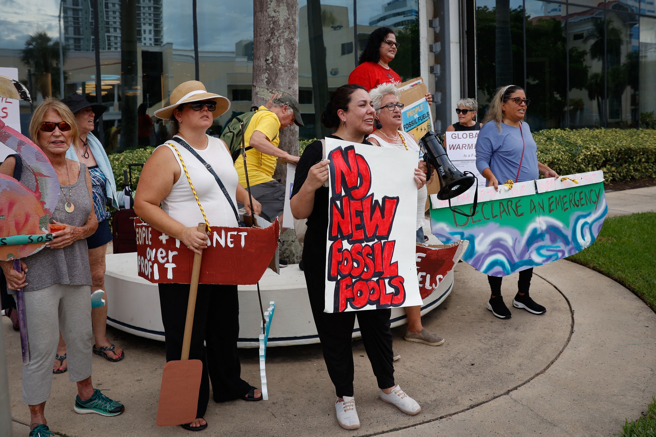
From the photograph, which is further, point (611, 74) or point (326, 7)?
point (611, 74)

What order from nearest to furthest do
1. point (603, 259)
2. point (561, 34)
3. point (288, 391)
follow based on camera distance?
point (288, 391) < point (603, 259) < point (561, 34)

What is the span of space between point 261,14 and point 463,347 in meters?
3.46

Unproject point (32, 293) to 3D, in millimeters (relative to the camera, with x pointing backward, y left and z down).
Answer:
(-2902, 1564, 399)

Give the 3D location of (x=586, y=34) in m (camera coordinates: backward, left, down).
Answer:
(-16.86, -7.96, -5.68)

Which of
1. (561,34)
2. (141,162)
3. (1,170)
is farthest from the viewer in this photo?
(561,34)

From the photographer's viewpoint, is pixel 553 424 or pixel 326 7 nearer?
pixel 553 424

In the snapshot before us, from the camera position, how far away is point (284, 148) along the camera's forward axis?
5.24 m

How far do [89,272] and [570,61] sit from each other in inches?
658

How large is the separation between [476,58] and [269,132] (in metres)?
8.14

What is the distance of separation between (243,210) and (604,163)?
37.1 ft

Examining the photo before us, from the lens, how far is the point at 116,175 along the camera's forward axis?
8.25m

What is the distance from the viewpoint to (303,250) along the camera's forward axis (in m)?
3.09

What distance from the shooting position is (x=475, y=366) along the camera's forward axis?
384 centimetres

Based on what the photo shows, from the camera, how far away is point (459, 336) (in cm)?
441

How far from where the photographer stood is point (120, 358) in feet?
13.4

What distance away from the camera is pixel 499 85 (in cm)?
1392

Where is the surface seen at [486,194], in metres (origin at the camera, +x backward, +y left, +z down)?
(-4.45, -1.29, -0.19)

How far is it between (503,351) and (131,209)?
3.46m

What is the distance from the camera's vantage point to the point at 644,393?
3361mm

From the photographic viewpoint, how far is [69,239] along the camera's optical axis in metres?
3.01

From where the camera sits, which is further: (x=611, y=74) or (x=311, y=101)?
(x=611, y=74)

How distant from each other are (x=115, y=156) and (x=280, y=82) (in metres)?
4.90
